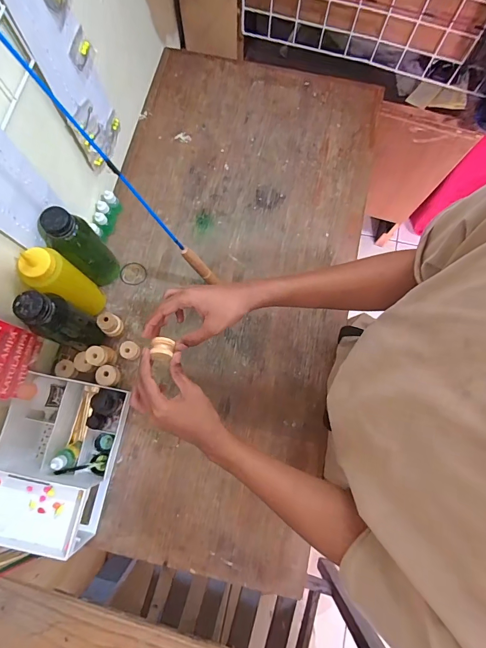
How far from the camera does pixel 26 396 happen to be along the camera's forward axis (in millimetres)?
488

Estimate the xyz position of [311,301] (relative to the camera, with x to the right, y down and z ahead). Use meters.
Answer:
(0.089, -0.029, 0.467)

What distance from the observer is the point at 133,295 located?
661mm

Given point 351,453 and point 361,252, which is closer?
point 351,453

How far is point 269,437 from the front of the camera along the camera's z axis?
1.972 ft

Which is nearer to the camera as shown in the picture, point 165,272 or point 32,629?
point 32,629

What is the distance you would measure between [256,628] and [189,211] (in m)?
1.16

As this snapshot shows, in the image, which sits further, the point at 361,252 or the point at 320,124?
the point at 361,252

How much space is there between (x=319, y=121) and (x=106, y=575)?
98.6cm

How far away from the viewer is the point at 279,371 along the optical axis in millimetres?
639

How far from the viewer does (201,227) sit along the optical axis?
2.277ft

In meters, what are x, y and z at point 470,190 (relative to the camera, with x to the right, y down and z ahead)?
(0.971, -0.570, 1.521)

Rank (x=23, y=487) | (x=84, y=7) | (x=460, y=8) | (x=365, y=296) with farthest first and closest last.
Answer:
(x=460, y=8) > (x=84, y=7) > (x=23, y=487) > (x=365, y=296)

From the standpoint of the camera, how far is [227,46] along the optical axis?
86.8 centimetres

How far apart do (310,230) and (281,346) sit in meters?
0.24

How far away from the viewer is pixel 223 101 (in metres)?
0.76

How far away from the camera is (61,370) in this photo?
1.988 feet

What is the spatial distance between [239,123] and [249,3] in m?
0.24

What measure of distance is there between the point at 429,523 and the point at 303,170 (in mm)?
660

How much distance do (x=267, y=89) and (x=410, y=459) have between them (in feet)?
2.62

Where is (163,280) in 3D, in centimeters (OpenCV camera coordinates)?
(-15.1, -8.1, 67.5)

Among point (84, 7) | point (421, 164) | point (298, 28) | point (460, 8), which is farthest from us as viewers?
point (421, 164)

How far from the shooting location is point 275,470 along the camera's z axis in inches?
16.85
